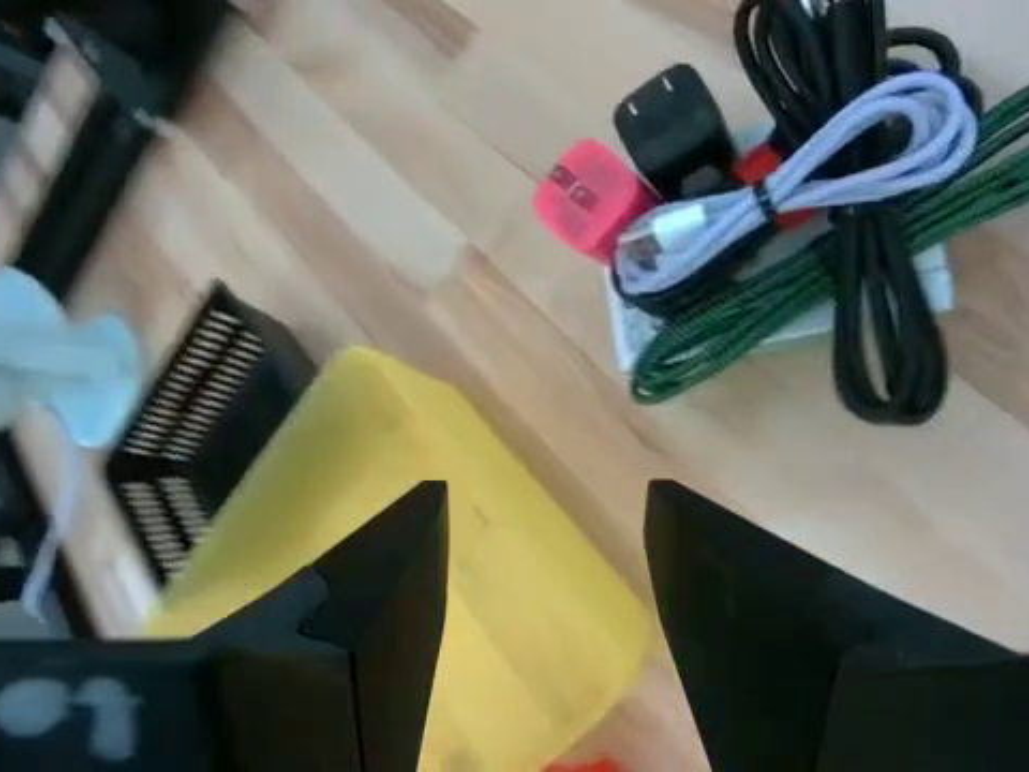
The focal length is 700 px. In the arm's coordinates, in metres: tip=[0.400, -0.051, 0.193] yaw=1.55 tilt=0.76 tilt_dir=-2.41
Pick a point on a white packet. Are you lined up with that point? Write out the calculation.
White packet: at (931, 273)
Going straight down, the gripper lands at: (791, 516)
Offset right in the picture: about 0.055 m
Offset up in the picture: about 0.077 m
Picture right, in the arm's axes = (cos(yaw), sin(yaw)) = (cos(1.55), sin(1.55)) = (0.021, 1.000)
Picture up, in the arm's axes = (-sin(yaw), cos(yaw)) = (-1.000, 0.021)
Move = offset right * picture right + offset up * picture up = 0.055 * (0.021, 1.000) + 0.077 * (-1.000, 0.021) = (-0.076, 0.057) m
Target = tip + move = (0.400, -0.051) + (-0.076, 0.057) = (0.324, 0.006) m
Length of the move = sqrt((-0.076)^2 + 0.057^2) = 0.095 m
Lined up (within 0.02 m)? 0.095 >= 0.02, so no
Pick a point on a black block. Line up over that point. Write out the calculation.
Black block: at (676, 125)
Going straight down, the gripper lands at: (791, 516)
Offset right in the picture: about -0.012 m
Offset up in the picture: about 0.129 m
Picture right, in the arm's axes = (cos(yaw), sin(yaw)) = (cos(1.55), sin(1.55)) = (0.021, 1.000)
Picture up, in the arm's axes = (-sin(yaw), cos(yaw)) = (-1.000, 0.021)
Move = offset right * picture right + offset up * picture up = -0.012 * (0.021, 1.000) + 0.129 * (-1.000, 0.021) = (-0.129, -0.009) m
Target = tip + move = (0.400, -0.051) + (-0.129, -0.009) = (0.271, -0.060) m
Length of the move = sqrt((-0.129)^2 + (-0.009)^2) = 0.129 m
Already lined up (within 0.02 m)? 0.129 >= 0.02, so no
